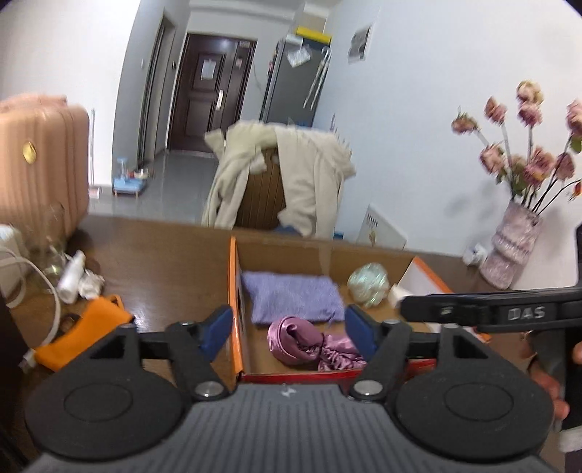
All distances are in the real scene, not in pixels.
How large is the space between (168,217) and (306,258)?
2009mm

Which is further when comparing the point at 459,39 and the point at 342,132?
the point at 342,132

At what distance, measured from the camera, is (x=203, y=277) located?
1.285 ft

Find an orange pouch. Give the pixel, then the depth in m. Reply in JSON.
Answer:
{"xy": [84, 328], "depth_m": 0.231}

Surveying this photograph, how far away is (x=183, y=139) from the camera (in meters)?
4.039

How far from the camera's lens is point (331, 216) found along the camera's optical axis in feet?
3.507

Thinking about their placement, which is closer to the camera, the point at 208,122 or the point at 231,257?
the point at 231,257

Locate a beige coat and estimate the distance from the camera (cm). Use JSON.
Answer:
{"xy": [284, 175], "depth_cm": 101.3}

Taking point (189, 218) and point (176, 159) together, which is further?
point (176, 159)

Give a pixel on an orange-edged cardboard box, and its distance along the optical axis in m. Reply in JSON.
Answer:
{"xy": [233, 291], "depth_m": 0.276}

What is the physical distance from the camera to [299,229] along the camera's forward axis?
105.8 centimetres

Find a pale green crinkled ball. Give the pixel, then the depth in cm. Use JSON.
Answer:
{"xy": [367, 284], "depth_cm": 39.9}

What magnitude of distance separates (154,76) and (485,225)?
3853mm

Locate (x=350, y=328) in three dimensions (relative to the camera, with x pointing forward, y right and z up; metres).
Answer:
(0.131, 0.031, -0.043)

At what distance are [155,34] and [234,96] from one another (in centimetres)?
190.8

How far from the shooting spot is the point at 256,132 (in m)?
0.959

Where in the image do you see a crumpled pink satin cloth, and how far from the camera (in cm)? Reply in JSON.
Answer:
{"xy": [309, 344], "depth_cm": 26.8}

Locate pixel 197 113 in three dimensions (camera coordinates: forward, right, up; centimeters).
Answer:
(390.0, -150.4, 211.0)

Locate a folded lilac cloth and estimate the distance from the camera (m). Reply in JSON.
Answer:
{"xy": [291, 298], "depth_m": 0.348}

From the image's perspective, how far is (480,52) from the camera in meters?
0.673

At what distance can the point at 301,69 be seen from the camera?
2410mm

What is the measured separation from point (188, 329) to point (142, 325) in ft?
0.784

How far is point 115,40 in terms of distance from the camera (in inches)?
59.61
